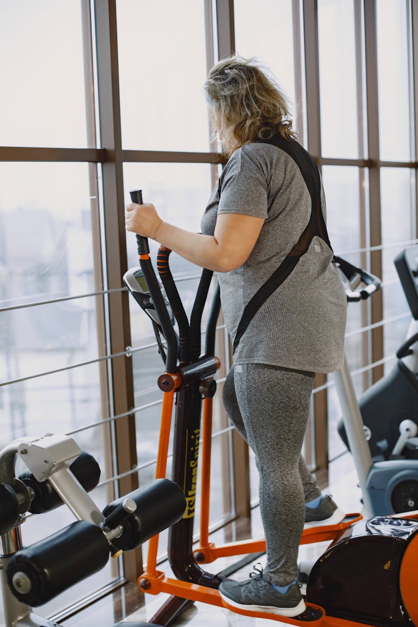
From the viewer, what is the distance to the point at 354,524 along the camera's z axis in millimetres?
2113

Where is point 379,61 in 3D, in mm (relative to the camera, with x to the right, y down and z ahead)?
(1056, -1563, 4129)

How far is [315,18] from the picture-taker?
3285mm

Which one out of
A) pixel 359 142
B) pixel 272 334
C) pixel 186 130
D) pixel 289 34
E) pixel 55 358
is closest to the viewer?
pixel 272 334

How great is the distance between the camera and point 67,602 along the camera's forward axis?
231 centimetres

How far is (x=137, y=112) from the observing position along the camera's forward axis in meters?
2.54

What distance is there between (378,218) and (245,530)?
2054 mm

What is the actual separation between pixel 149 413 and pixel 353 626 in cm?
112

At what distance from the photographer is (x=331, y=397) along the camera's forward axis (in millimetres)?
3838

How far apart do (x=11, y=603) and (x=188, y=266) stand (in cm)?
164

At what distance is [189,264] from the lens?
281 centimetres

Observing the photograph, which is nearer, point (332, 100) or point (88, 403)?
point (88, 403)

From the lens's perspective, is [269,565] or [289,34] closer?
[269,565]

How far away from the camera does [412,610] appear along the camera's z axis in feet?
5.97

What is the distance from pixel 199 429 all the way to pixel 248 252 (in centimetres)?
69

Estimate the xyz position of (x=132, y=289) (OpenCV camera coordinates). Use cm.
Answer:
(-23, -7, 196)

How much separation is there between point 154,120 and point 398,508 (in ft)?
5.84

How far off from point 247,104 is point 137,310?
105cm

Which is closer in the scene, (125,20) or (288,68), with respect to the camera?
(125,20)

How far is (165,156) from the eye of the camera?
8.41 feet

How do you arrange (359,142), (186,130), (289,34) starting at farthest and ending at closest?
(359,142) > (289,34) > (186,130)

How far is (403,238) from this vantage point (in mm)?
4516

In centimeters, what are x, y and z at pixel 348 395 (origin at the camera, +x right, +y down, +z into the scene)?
(53, 31, 252)
